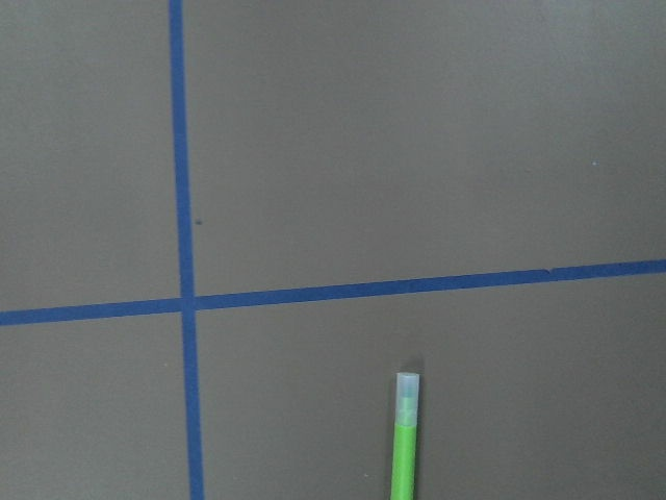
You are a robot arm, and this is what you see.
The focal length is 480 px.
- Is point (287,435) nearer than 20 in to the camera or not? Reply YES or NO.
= YES
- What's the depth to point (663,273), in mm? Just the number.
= 375
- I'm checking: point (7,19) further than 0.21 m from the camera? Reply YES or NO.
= YES
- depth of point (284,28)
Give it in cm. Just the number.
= 37.4
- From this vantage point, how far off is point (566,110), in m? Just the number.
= 0.380
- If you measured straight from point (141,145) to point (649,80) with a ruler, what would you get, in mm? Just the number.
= 402
